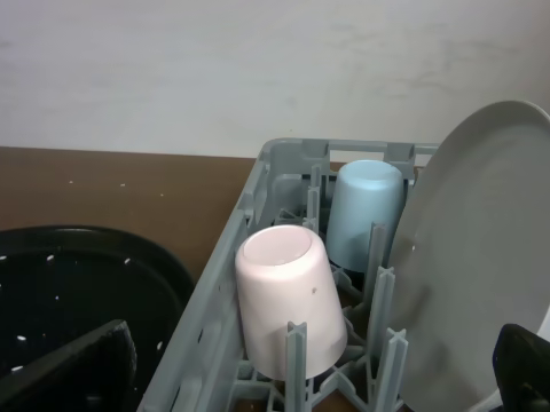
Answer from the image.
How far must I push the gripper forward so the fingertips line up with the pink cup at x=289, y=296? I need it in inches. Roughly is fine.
4 in
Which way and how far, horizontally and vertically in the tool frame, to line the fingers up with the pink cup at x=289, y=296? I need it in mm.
12 mm to the left, 71 mm down
